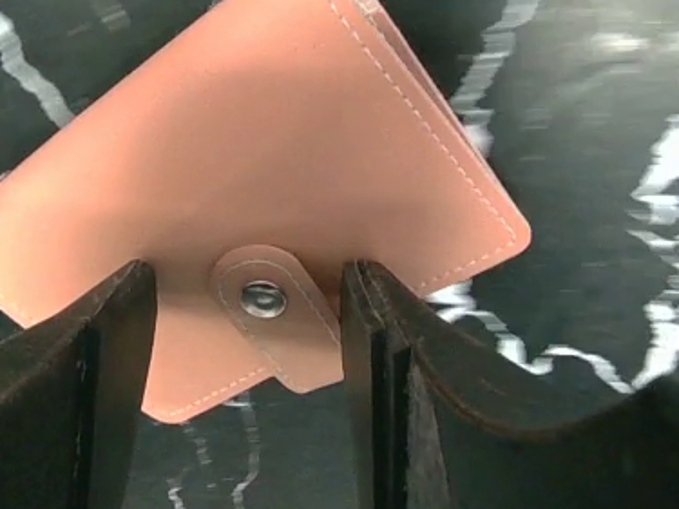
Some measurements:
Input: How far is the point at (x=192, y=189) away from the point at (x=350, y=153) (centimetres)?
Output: approximately 3.2 cm
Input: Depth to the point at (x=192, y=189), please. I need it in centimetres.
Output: approximately 13.7 cm
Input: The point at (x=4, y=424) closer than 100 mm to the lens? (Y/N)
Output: Y
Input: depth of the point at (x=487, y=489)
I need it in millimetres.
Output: approximately 63 mm
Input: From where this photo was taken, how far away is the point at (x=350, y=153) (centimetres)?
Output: approximately 13.0 cm
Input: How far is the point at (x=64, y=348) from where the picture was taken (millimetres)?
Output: approximately 94 mm
